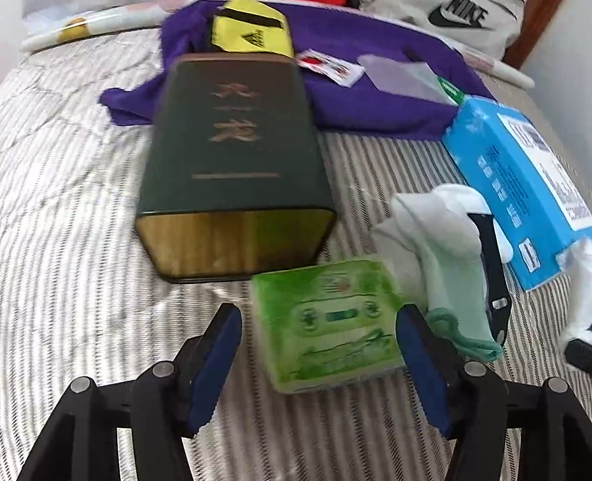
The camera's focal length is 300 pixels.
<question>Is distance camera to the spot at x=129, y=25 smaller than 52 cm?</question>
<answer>Yes</answer>
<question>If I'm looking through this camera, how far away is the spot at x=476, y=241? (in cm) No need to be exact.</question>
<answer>Roughly 15 cm</answer>
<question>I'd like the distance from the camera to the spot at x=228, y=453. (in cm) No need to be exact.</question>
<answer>Roughly 11 cm</answer>
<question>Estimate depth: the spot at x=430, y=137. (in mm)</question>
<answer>Roughly 243 mm</answer>
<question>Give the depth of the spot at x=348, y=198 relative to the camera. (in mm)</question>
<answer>Roughly 195 mm</answer>
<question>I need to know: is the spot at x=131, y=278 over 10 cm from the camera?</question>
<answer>Yes</answer>
